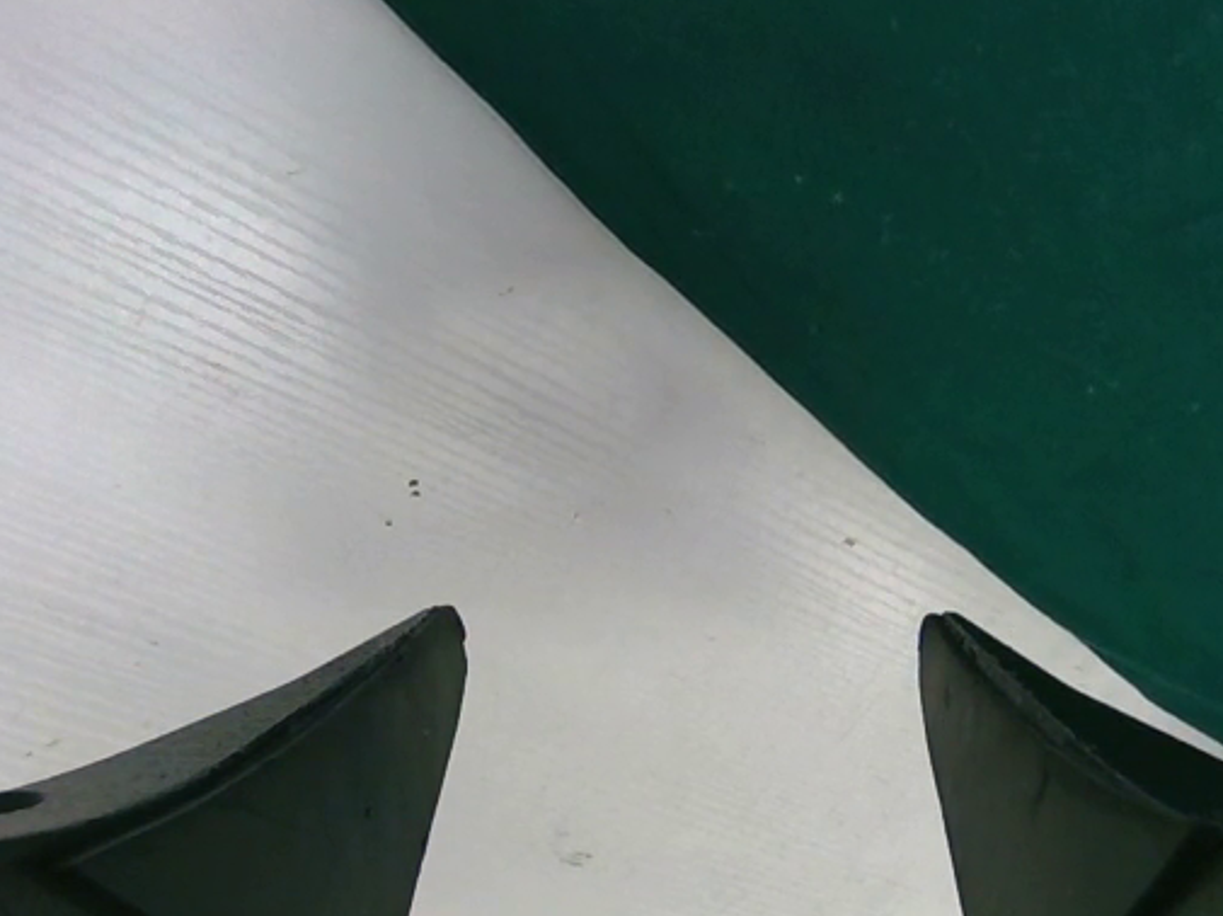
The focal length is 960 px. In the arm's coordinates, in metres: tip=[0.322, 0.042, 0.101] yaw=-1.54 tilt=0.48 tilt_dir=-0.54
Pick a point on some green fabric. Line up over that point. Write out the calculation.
Green fabric: at (1110, 229)
Where the gripper would land: (610, 426)
Offset right in the picture ≈ 0.116 m
Offset up in the picture ≈ 0.042 m
Picture right, in the arm's axes = (cos(yaw), sin(yaw)) = (cos(-1.54), sin(-1.54)) = (0.031, -1.000)
Picture up, in the arm's axes = (-sin(yaw), cos(yaw)) = (1.000, 0.031)
Move = offset right × picture right + offset up × picture up = 0.116 × (0.031, -1.000) + 0.042 × (1.000, 0.031) = (0.046, -0.115) m
Target = tip + move = (0.322, 0.042) + (0.046, -0.115) = (0.368, -0.073) m
Distance to move = √(0.046² + (-0.115)²) = 0.124 m
Lined up to begin with (within 0.02 m)? 0.124 ≥ 0.02, so no
